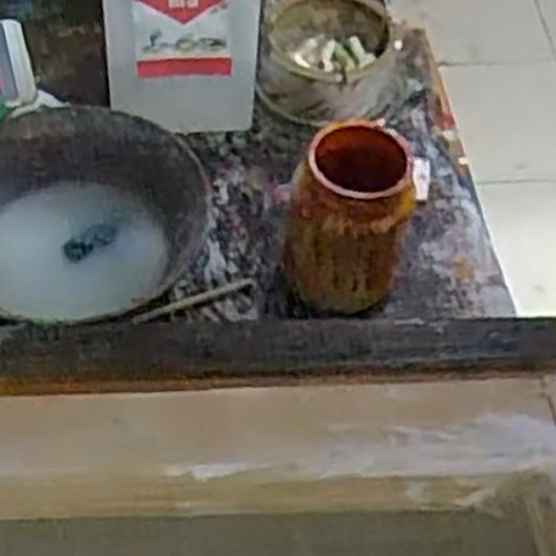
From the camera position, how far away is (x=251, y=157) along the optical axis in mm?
656

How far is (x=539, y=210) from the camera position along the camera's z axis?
5.931 feet

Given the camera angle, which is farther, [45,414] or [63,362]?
[63,362]

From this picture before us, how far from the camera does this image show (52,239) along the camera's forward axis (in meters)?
0.562

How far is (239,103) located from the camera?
0.651m

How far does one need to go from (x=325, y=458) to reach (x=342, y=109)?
0.386 m

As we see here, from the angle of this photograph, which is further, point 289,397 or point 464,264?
point 464,264

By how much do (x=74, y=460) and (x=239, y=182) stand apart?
362 mm

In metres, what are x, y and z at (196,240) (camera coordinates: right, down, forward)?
(-0.051, -0.022, 0.587)

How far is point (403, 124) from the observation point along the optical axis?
2.227 feet

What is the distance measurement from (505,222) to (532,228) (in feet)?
0.164

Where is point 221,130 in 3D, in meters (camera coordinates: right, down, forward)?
(-0.040, -0.100, 0.661)

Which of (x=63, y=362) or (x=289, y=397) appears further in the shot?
(x=63, y=362)

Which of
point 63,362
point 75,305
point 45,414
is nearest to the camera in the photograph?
point 45,414

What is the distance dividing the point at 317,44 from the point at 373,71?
71 millimetres

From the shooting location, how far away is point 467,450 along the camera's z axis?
1.042 feet

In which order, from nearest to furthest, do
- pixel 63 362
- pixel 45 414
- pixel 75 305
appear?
pixel 45 414 < pixel 63 362 < pixel 75 305

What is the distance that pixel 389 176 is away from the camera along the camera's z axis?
0.520 m

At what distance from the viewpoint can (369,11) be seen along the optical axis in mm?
711

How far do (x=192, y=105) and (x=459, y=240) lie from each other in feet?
0.639

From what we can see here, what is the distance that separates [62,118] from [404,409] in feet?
1.079

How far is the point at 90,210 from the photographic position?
57.1 centimetres

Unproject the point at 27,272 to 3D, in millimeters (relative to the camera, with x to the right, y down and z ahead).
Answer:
(-148, -3, 556)
